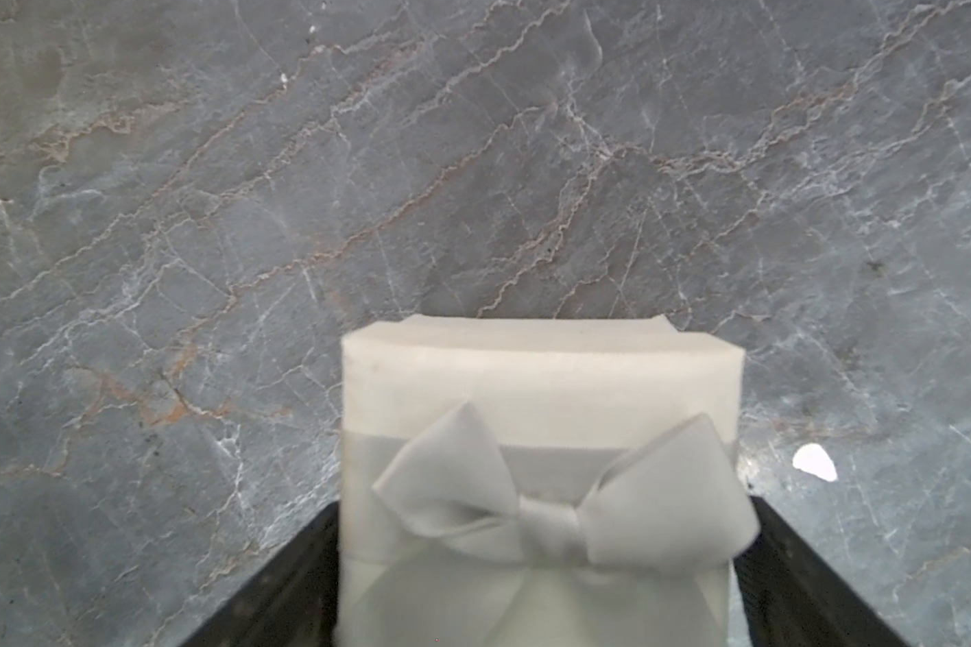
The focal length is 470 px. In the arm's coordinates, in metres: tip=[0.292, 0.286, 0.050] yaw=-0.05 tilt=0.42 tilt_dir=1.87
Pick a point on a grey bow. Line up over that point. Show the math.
Grey bow: pixel (565, 510)
Spot straight below the gripper: (537, 534)
Offset right in the picture ≈ 0.006 m
Offset up in the picture ≈ 0.013 m
Picture right, in the arm's axes = (cos(yaw), sin(yaw)) = (cos(-0.05), sin(-0.05)) = (0.999, -0.050)
Picture up, in the arm's axes = (-sin(yaw), cos(yaw)) = (0.050, 0.999)
Move = offset right × picture right + offset up × picture up = 0.006 × (0.999, -0.050) + 0.013 × (0.050, 0.999) = (0.007, 0.013) m
New position = tip + move = (0.292, 0.286) + (0.007, 0.013) = (0.299, 0.299) m
Length of the move = √(0.007² + 0.013²) = 0.015 m
Lined up already (within 0.02 m)? 0.015 < 0.02, so yes
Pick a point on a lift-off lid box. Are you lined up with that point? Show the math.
Lift-off lid box: pixel (540, 382)
Spot straight below the gripper: (537, 534)
Offset right in the picture ≈ 0.001 m
Offset up in the picture ≈ 0.032 m
Picture right, in the arm's axes = (cos(yaw), sin(yaw)) = (cos(-0.05), sin(-0.05)) = (0.999, -0.050)
Picture up, in the arm's axes = (-sin(yaw), cos(yaw)) = (0.050, 0.999)
Move = offset right × picture right + offset up × picture up = 0.001 × (0.999, -0.050) + 0.032 × (0.050, 0.999) = (0.003, 0.032) m
New position = tip + move = (0.292, 0.286) + (0.003, 0.032) = (0.295, 0.318) m
Length of the move = √(0.003² + 0.032²) = 0.032 m
Lined up (within 0.02 m)? 0.032 ≥ 0.02, so no
